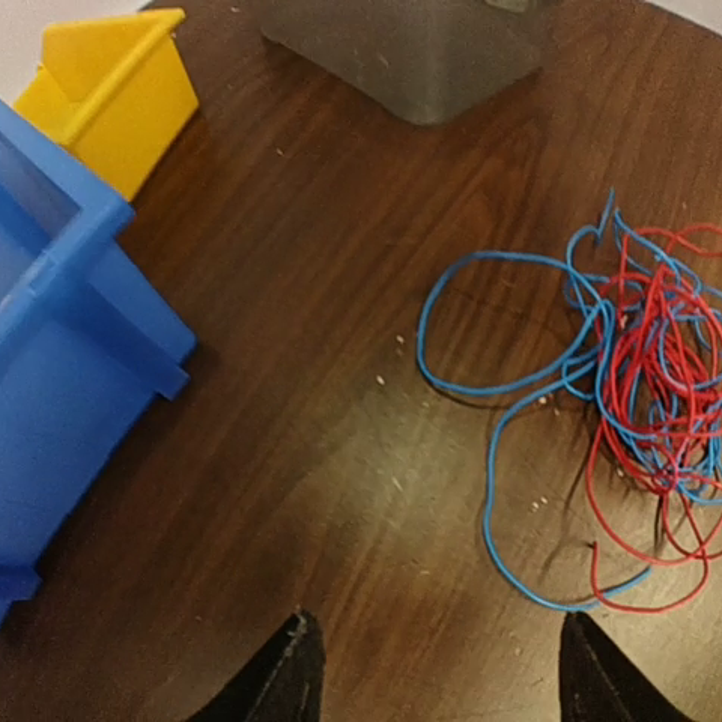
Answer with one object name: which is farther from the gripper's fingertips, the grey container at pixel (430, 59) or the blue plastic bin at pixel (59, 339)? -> grey container
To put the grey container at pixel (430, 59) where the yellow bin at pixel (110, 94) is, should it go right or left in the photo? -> left
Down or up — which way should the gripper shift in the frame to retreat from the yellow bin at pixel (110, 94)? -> down
